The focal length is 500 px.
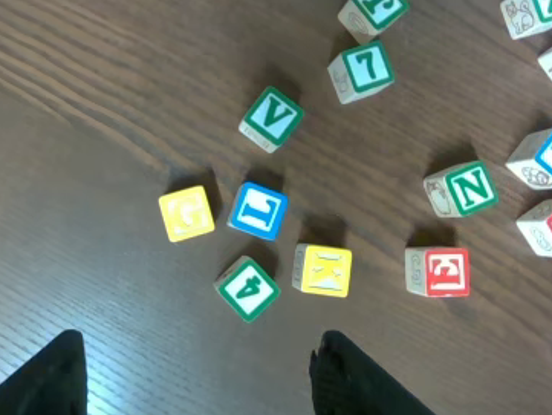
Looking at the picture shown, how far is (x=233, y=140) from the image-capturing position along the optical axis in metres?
0.35

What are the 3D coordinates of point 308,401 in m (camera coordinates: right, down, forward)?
(0.020, 0.133, 0.355)

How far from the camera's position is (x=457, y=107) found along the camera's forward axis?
1.257ft

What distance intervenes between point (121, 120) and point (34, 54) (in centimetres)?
7.9

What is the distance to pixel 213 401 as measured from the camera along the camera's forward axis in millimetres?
342

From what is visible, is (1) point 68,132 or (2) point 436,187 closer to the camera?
(1) point 68,132

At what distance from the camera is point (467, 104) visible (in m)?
0.38

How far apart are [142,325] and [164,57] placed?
0.19m

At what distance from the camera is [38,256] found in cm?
32.3

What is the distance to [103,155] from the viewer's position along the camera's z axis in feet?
1.09

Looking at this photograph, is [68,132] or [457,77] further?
[457,77]

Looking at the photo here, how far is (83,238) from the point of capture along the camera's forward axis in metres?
0.33

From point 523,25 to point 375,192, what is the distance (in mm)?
161

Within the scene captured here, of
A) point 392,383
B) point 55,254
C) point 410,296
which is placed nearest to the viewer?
point 392,383

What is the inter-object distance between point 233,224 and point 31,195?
0.14 metres

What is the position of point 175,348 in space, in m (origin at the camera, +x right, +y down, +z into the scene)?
(-0.070, 0.096, 0.338)

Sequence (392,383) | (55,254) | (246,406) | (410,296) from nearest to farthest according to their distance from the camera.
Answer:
(392,383) → (55,254) → (246,406) → (410,296)

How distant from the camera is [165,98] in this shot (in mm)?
343

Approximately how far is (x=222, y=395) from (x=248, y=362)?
0.03 metres

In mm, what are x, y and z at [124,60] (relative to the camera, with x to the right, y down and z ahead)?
(-108, -105, 338)

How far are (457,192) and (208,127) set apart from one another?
17.2 cm

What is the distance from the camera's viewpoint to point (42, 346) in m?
0.32

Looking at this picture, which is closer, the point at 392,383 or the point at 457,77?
the point at 392,383
